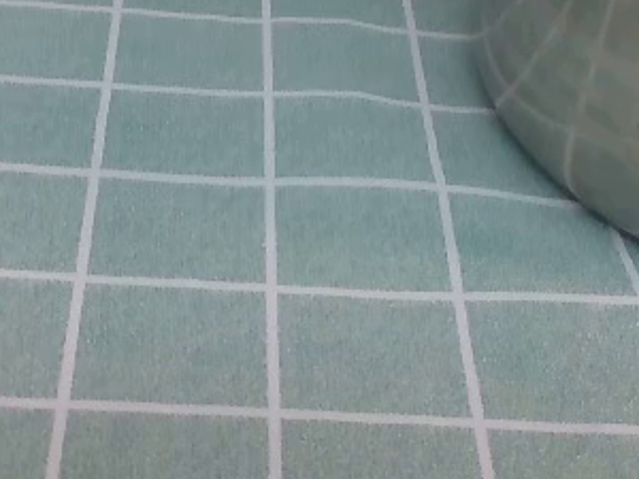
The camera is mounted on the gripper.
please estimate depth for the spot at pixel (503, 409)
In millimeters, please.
approximately 320 millimeters
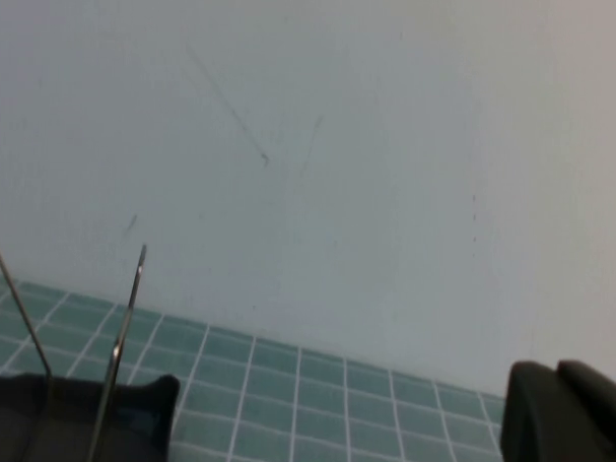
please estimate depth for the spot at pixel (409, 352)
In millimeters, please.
approximately 641 millimeters
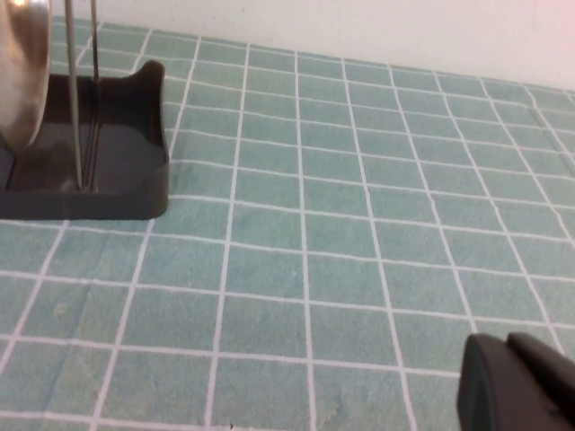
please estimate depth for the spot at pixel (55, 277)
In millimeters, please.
approximately 296 millimeters
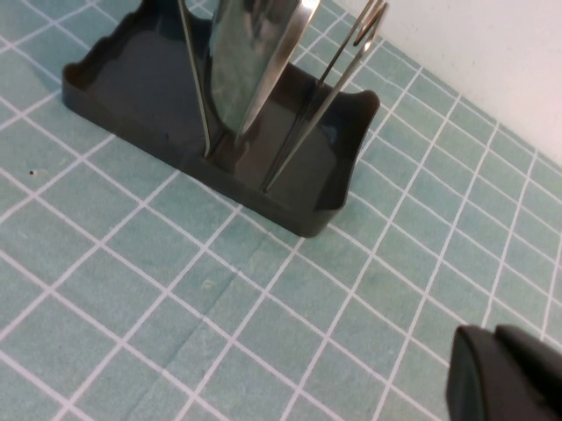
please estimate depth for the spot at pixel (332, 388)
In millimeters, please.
approximately 321 millimeters
